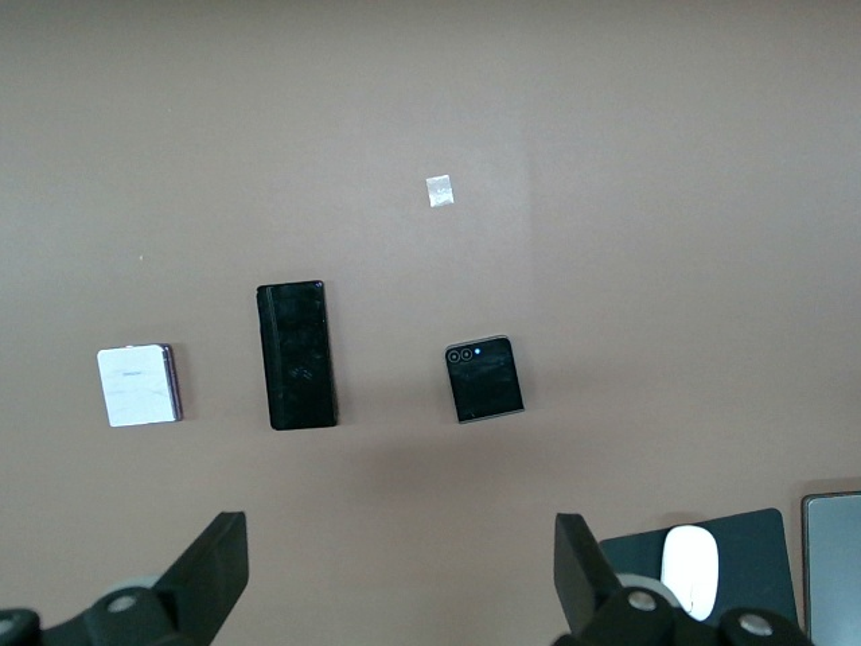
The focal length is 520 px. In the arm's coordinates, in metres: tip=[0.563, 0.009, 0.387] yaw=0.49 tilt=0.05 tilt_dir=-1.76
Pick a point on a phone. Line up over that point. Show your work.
Phone: pixel (291, 308)
Going straight down, the gripper lands at: (437, 339)
Offset right in the picture ≈ -0.153 m
Offset up in the picture ≈ 0.036 m
Picture right, in the arm's axes = (cos(yaw), sin(yaw)) = (cos(0.49), sin(0.49)) = (0.882, 0.471)
Picture up, in the arm's axes = (-sin(yaw), cos(yaw)) = (-0.471, 0.882)
Move = offset right * picture right + offset up * picture up = -0.153 * (0.882, 0.471) + 0.036 * (-0.471, 0.882) = (-0.152, -0.040) m
Goal = tip + move = (0.563, 0.009) + (-0.152, -0.040) = (0.411, -0.031) m
Length of the move = sqrt((-0.152)^2 + (-0.040)^2) = 0.157 m
Already lined up (within 0.02 m)? 0.157 >= 0.02, so no
